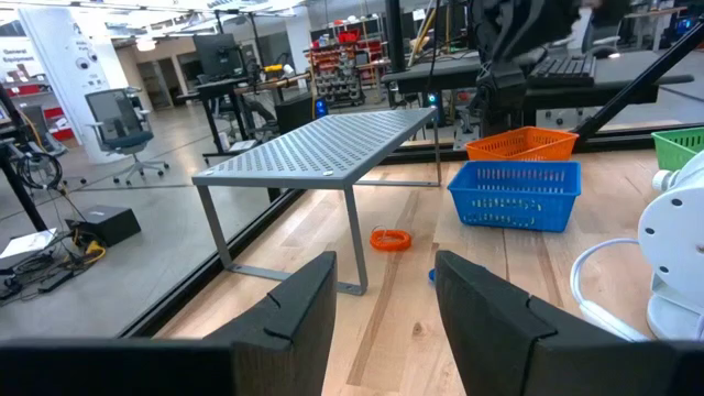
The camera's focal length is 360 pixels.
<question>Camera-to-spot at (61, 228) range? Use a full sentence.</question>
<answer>The distance from the camera to the spot at (61, 228) is 9.6 feet.</answer>
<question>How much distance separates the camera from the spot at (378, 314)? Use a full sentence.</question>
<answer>In this image, the depth of the spot at (378, 314) is roughly 1.2 feet.</answer>
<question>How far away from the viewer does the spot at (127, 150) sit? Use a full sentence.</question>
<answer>The z-distance from the camera to the spot at (127, 150) is 12.5 feet.</answer>
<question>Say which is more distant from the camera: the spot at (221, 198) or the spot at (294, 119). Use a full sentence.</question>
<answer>Depth comparison of the spot at (221, 198) and the spot at (294, 119): the farther is the spot at (294, 119).</answer>
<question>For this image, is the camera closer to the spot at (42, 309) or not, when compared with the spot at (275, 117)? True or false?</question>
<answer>true</answer>
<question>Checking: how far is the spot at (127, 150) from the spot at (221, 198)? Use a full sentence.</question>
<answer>In the real scene, the spot at (127, 150) and the spot at (221, 198) are separated by 4.6 feet, point to point.</answer>
